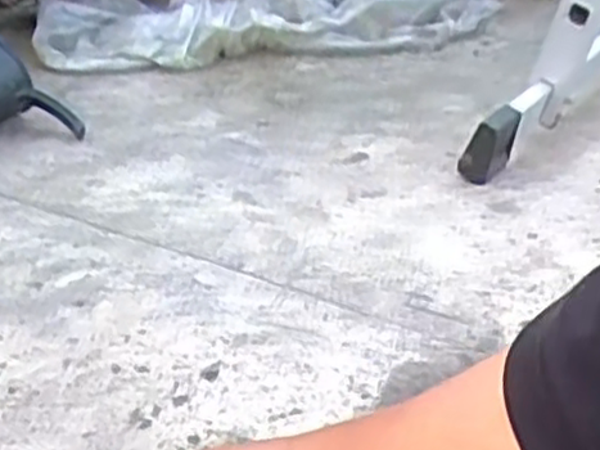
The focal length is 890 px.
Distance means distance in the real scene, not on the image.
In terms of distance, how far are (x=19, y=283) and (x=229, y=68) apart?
25.77 inches

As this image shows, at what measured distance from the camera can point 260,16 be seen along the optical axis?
61.94 inches

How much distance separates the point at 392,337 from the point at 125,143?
59.8cm

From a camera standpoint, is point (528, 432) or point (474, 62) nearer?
point (528, 432)

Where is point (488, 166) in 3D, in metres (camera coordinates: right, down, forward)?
(0.246, -0.076, 1.161)

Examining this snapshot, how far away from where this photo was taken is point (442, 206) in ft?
3.73

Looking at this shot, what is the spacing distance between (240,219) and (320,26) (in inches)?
24.19

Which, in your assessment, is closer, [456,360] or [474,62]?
[456,360]

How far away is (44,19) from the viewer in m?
1.62

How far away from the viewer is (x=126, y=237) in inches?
43.10

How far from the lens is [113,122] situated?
1.38 metres

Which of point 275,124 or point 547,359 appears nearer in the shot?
point 547,359

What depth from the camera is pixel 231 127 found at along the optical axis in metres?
1.34

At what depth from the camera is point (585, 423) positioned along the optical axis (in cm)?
22.2

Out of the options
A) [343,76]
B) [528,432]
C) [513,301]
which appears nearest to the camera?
[528,432]

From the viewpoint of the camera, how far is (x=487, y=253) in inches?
41.04

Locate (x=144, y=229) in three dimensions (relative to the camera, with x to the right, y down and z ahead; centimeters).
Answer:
(-19.4, 0.6, 110.6)

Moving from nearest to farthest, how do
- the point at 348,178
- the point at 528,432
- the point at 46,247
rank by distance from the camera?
1. the point at 528,432
2. the point at 46,247
3. the point at 348,178

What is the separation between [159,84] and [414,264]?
2.156 ft

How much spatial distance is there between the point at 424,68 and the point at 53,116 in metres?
0.63

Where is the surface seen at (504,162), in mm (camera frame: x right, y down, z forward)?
(270, -82, 1180)

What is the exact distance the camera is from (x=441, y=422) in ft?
0.83

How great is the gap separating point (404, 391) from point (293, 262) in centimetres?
24.7
